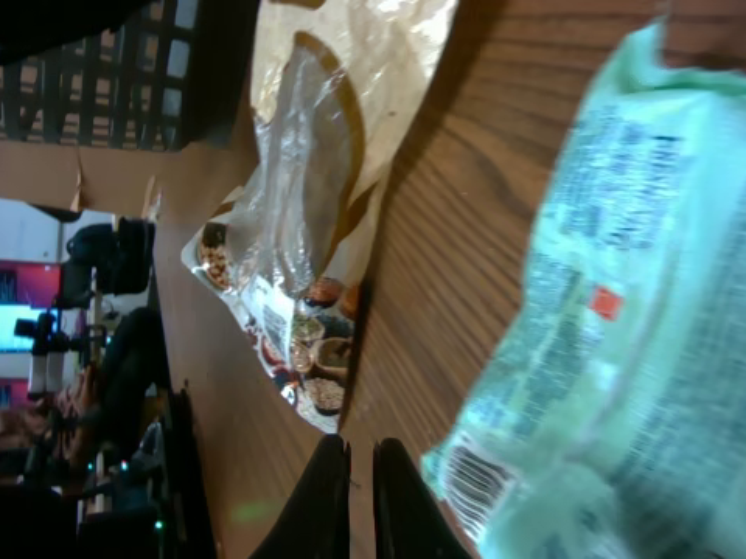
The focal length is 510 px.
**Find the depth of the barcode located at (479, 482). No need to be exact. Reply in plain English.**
Along the camera's viewing axis, the barcode located at (479, 482) is 115 mm out.

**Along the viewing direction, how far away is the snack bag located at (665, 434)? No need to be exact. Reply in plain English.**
From where the picture was taken, the snack bag located at (665, 434) is about 80 mm away.

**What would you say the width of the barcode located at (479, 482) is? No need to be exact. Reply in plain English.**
The width of the barcode located at (479, 482) is 13 mm.

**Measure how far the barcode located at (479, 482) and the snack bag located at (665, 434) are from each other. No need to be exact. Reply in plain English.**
The straight-line distance between the barcode located at (479, 482) and the snack bag located at (665, 434) is 47 mm.

